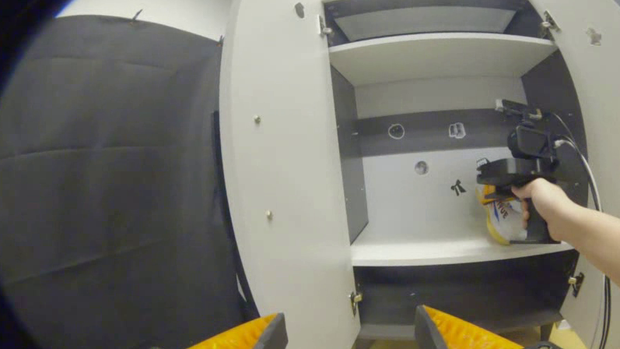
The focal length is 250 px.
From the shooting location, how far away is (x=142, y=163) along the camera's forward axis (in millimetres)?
808

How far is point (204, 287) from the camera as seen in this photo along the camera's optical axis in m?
0.848

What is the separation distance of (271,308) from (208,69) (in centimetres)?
116.4

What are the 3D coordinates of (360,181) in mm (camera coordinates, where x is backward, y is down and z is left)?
(-607, 18, -125)

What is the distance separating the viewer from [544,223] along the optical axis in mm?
204

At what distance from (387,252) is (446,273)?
0.291m

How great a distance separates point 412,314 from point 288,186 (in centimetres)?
45.0

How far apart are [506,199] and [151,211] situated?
1.052 meters

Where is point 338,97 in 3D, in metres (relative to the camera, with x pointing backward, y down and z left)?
(-0.514, -0.189, -0.057)

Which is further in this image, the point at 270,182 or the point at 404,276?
the point at 404,276

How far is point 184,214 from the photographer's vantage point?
87.0cm

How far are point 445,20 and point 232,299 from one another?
1354 mm

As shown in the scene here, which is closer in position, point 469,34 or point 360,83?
point 469,34

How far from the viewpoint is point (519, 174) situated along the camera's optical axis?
22.7cm

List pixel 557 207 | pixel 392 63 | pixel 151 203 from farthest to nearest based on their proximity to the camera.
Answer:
pixel 151 203 → pixel 392 63 → pixel 557 207

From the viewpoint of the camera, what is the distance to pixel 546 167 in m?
0.211

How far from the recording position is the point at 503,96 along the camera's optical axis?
18.61 inches

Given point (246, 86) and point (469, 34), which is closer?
point (246, 86)

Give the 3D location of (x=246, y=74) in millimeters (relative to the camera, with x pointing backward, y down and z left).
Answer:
(-213, -107, 63)

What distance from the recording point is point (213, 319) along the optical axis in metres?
0.828

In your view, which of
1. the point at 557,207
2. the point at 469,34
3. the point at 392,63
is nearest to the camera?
the point at 557,207

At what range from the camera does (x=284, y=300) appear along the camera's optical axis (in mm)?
226

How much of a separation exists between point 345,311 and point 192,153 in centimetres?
86.2
